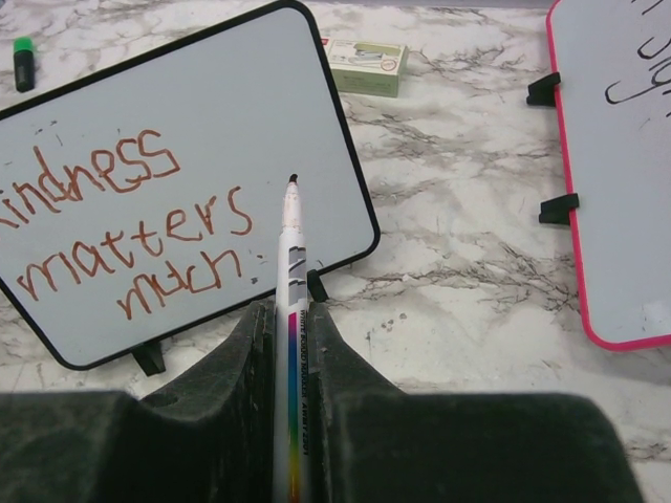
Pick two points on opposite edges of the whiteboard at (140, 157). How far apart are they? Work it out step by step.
Actual size ~ 20.4 cm
Edge pixels: (105, 70), (206, 318)
Size in pixels = sqrt((206 - 105)**2 + (318 - 70)**2) = 268 px
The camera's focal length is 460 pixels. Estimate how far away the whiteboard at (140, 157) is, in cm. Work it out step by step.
Depth = focal length * actual size / size in pixels = 460 * 20.4 / 268 = 35.0 cm
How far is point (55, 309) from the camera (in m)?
0.367
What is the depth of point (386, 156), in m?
0.482
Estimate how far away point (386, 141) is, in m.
0.492
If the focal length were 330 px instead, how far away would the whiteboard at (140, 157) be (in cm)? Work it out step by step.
Depth = focal length * actual size / size in pixels = 330 * 20.4 / 268 = 25.1 cm
